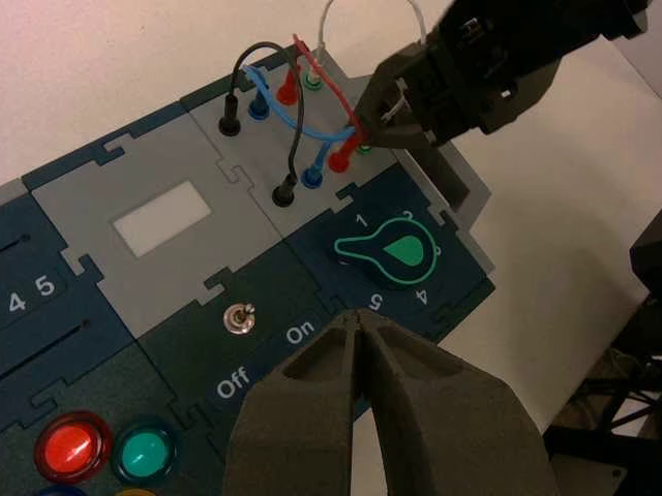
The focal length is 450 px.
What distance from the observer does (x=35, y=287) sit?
0.23 m

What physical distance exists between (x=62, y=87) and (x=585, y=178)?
48.9cm

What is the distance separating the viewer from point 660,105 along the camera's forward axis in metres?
0.54

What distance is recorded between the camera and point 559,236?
1.429ft

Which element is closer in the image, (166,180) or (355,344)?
(355,344)

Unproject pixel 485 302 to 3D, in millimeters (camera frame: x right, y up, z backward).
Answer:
(136, -48, -395)

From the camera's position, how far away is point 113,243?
242 mm

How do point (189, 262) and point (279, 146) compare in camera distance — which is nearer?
point (189, 262)

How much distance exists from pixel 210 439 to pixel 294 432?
0.18 metres

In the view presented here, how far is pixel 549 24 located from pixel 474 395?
18.3 cm

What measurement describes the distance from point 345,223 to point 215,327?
0.330 feet

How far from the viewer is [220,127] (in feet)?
0.90

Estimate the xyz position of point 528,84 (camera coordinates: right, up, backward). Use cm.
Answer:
(9.5, 7.9, -21.7)

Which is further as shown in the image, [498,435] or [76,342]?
[76,342]

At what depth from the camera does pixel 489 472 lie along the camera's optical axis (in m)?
0.07

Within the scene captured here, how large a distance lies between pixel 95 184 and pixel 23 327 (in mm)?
83

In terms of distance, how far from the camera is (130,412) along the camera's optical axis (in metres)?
0.22

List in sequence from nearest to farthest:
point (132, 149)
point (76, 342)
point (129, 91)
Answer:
point (76, 342) < point (132, 149) < point (129, 91)

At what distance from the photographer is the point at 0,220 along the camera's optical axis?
0.23 metres

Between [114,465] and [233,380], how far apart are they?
0.220ft

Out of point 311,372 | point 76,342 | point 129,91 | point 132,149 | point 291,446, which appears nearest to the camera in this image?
point 291,446

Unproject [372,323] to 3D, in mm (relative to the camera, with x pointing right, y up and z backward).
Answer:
(11, -21, -122)

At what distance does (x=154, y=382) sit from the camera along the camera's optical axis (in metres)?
0.23
